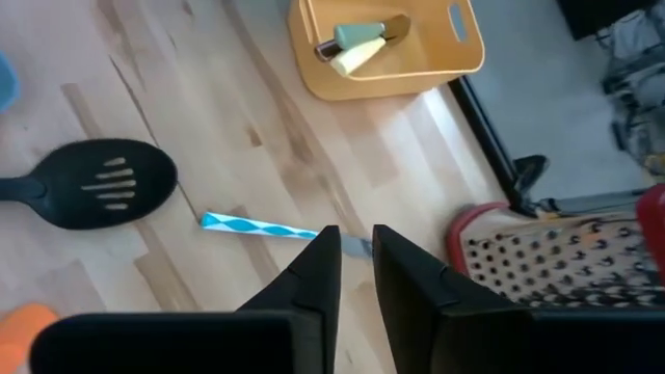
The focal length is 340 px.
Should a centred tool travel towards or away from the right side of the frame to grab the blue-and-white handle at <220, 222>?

away from

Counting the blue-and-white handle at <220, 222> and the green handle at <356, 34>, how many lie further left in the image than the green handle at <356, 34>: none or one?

one

